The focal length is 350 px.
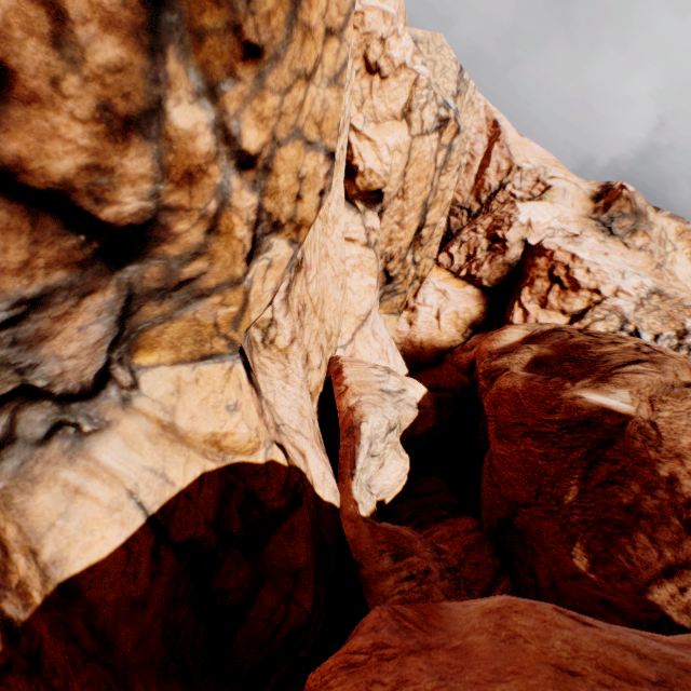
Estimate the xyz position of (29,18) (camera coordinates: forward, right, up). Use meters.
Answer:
(3.21, -2.93, 3.03)

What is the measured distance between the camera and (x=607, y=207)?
38.4m

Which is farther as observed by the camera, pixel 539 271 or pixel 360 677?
pixel 539 271

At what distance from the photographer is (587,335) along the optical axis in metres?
19.3

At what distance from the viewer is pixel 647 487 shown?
11.2 m

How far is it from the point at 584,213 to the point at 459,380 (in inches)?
978

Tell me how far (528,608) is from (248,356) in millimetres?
9267

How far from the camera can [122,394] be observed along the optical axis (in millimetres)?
7500

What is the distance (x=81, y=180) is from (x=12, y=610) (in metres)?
6.03

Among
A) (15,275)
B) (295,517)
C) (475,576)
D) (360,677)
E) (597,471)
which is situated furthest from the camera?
(475,576)

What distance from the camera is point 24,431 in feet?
20.5

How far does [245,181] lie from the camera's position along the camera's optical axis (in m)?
6.50

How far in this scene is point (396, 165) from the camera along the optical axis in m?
22.5

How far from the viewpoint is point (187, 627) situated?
7.31 meters

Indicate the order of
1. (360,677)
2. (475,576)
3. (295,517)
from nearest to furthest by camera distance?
(360,677), (295,517), (475,576)

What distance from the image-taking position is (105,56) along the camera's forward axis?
3.80 m

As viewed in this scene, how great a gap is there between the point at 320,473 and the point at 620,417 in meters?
11.0

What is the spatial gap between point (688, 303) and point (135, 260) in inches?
1486

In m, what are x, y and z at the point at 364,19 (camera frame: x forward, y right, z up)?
(17.50, 0.96, 16.49)

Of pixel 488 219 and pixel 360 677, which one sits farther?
pixel 488 219

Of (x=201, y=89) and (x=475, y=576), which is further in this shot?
(x=475, y=576)

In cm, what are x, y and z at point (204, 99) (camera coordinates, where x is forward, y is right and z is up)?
(497, -203, 354)

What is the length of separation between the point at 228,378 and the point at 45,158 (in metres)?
5.83
